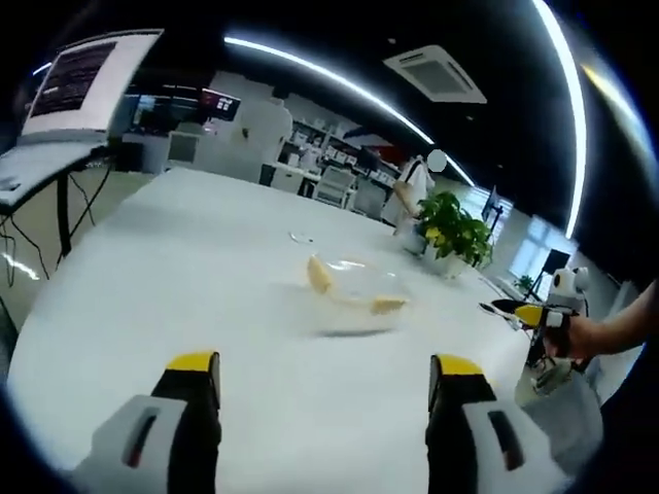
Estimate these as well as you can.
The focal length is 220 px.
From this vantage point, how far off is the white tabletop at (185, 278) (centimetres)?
Maybe 26.1 cm.
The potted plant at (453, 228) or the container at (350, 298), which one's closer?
It looks like the container is nearer.
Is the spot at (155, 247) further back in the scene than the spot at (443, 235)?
Nope
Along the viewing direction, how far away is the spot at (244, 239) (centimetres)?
44.2 cm from the camera.
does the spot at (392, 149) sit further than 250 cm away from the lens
Yep
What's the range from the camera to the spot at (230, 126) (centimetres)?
Its depth is about 253.1 cm.
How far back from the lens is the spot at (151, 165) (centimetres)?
Its depth is about 267.4 cm.
